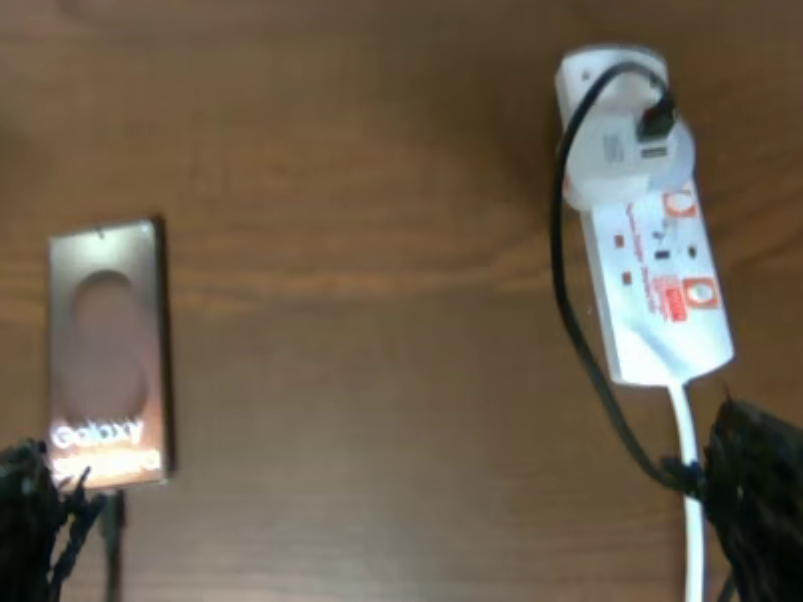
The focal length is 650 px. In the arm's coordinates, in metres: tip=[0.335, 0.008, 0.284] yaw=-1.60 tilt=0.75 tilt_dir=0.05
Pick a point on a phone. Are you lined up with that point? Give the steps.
Phone: pixel (108, 301)
Spot straight below the gripper: (398, 459)
Error right in the image: about -0.180 m
Error up in the image: about 0.092 m
Image right, in the arm's axes = (cos(yaw), sin(yaw)) = (cos(-1.60), sin(-1.60)) = (-0.029, -1.000)
Image up, in the arm's axes = (-sin(yaw), cos(yaw)) = (1.000, -0.029)
Move = error right * image right + error up * image up = -0.180 * (-0.029, -1.000) + 0.092 * (1.000, -0.029) = (0.097, 0.177) m
New position = tip + move = (0.335, 0.008) + (0.097, 0.177) = (0.432, 0.185) m
Length of the move = sqrt(0.097^2 + 0.177^2) = 0.202 m
Lined up (within 0.02 m)? 0.202 >= 0.02, so no
